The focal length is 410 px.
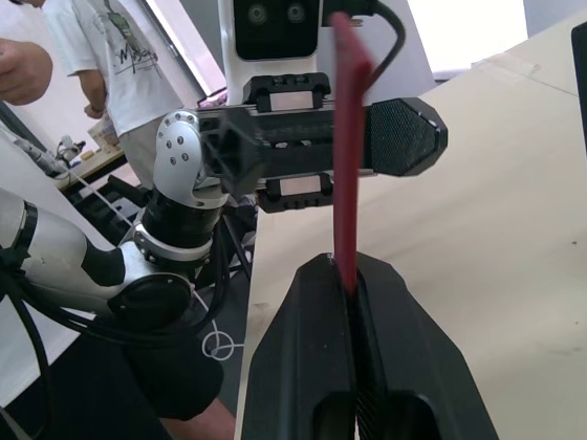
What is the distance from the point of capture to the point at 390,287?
7.4 cm

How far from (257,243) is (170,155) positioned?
0.221 metres

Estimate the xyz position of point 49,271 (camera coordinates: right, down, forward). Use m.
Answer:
(-0.175, 0.037, 0.300)

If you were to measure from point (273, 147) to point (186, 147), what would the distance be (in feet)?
0.404

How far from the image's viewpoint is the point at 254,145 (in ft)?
0.517

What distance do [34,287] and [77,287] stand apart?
0.092ft

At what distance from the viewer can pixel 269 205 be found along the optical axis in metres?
0.188

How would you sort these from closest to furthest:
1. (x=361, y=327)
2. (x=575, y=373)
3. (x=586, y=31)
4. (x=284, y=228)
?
(x=361, y=327)
(x=586, y=31)
(x=575, y=373)
(x=284, y=228)

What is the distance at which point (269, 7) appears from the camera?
0.176 metres

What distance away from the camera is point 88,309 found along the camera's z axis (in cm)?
33.3

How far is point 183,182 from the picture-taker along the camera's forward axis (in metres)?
0.295

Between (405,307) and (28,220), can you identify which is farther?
(28,220)

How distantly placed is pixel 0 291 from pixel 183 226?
0.130 metres

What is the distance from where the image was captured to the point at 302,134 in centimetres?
17.8

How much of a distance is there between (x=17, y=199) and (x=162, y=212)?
0.101 meters

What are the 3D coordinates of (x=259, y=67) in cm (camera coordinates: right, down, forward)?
(-1.6, -6.9, 19.0)

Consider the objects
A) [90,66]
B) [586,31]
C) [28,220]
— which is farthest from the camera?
[90,66]

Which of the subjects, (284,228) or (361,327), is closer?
(361,327)

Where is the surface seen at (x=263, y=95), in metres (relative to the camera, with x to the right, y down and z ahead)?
(-0.013, -0.054, 0.182)

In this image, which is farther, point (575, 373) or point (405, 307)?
point (575, 373)

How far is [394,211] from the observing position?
1.340 feet

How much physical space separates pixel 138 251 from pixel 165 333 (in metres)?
0.075

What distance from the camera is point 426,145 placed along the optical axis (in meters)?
0.152
